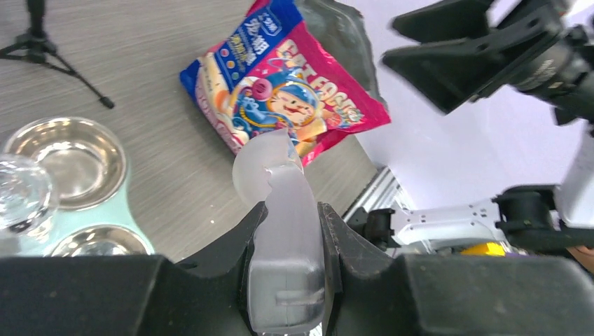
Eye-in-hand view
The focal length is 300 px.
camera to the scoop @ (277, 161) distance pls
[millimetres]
Approximately 185 millimetres.

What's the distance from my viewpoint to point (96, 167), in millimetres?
Approximately 452 millimetres.

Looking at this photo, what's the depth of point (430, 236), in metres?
Approximately 0.586 metres.

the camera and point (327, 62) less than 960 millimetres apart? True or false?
True.

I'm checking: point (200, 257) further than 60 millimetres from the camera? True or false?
True.

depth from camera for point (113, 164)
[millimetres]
Approximately 452 millimetres.

